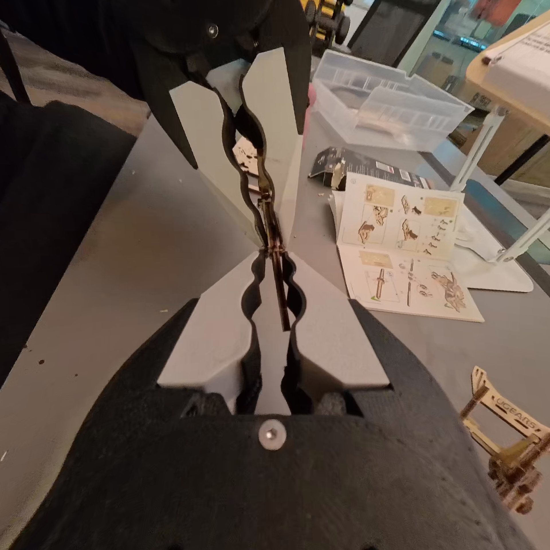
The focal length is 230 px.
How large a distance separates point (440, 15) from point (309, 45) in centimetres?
570.1

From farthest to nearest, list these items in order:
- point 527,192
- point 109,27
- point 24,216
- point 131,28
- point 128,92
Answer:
point 527,192
point 128,92
point 24,216
point 109,27
point 131,28

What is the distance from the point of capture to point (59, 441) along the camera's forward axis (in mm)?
128

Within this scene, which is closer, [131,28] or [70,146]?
[131,28]

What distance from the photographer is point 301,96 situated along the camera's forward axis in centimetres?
12.2

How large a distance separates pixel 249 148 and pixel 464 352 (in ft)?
1.253

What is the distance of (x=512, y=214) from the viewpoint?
470 mm

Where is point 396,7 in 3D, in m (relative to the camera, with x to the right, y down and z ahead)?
(0.655, -1.443, 1.245)

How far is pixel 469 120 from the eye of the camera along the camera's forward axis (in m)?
3.924

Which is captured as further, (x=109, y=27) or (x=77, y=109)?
(x=77, y=109)

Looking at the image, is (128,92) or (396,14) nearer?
(128,92)

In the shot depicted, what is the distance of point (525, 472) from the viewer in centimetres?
13.1

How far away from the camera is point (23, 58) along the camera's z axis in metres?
1.753

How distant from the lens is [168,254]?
0.718ft

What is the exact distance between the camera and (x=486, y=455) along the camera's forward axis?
7.02 inches

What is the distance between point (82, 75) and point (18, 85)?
72.84 inches

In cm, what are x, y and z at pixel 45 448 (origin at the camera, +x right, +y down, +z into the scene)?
(-12.4, 9.4, 12.5)

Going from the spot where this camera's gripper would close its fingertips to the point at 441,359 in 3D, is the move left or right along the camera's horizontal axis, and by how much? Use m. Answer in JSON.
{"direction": "right", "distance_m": 0.159}

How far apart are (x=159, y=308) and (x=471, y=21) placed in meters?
6.038

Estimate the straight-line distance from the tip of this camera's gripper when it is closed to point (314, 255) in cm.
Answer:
12.1

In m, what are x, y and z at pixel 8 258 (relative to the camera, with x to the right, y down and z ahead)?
(-0.207, -0.013, 0.180)

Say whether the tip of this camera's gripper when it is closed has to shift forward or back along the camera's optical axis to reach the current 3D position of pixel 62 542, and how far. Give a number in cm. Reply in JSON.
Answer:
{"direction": "back", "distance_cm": 11.6}

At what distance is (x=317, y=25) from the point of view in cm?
89.6

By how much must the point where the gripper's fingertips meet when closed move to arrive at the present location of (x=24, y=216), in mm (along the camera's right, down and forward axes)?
(-221, -37, 50)

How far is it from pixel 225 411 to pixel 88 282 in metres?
0.189

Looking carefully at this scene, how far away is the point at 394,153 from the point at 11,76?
97.1 centimetres

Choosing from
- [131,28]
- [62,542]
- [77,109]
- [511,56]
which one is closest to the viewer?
[62,542]
